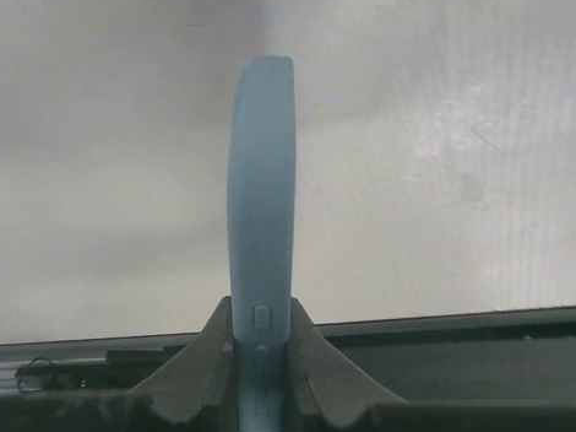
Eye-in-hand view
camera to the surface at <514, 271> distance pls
26.6 centimetres.
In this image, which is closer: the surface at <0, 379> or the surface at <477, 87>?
The surface at <477, 87> is the nearer one.
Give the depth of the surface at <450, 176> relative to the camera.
Looks like 21.6 centimetres.
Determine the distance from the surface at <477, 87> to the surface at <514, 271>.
It's about 12.8 centimetres.
